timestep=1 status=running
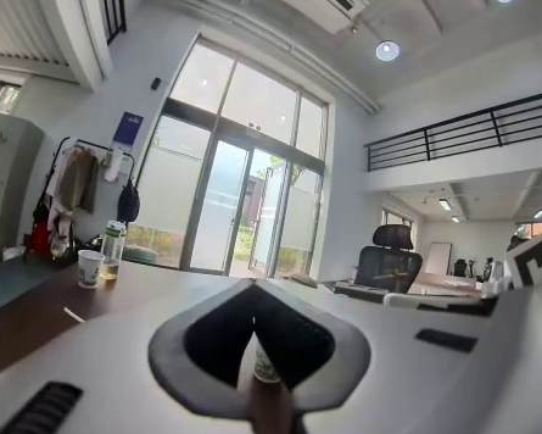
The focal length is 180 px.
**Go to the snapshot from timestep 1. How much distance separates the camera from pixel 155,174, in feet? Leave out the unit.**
7.6

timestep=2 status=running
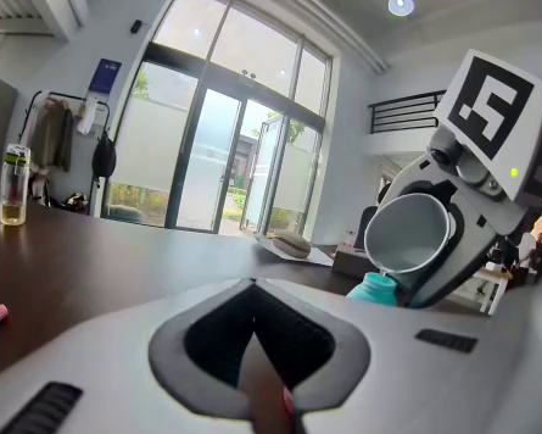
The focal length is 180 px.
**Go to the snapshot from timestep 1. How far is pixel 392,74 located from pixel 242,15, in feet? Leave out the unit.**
13.3

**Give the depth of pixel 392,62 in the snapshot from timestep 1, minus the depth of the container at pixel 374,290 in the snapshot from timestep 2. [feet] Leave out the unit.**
10.3

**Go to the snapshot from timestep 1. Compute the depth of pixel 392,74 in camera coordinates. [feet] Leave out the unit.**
11.7

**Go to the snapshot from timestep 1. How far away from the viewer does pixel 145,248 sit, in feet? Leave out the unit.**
7.7

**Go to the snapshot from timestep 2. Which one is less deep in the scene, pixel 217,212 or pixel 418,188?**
pixel 418,188

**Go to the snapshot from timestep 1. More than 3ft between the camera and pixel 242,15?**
Yes

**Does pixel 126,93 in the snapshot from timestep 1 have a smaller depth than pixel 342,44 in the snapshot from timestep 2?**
Yes

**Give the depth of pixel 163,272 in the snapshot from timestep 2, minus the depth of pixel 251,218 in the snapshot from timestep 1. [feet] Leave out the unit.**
-10.2

